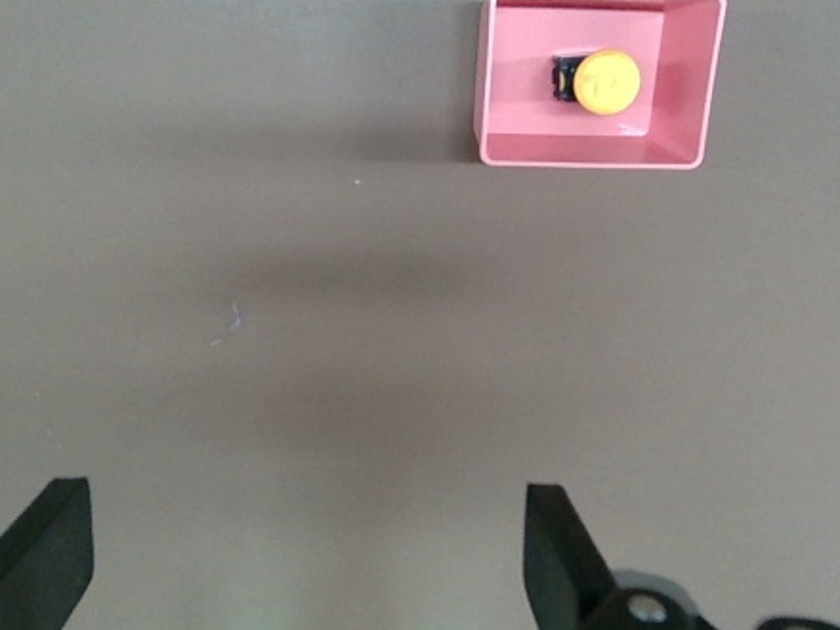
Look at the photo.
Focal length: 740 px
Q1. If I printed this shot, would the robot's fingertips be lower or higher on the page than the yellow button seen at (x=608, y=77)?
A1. Lower.

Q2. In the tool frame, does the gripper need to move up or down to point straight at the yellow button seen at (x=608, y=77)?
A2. Up.

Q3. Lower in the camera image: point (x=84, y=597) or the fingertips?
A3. Point (x=84, y=597).

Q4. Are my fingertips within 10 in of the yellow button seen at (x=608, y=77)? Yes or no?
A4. No.

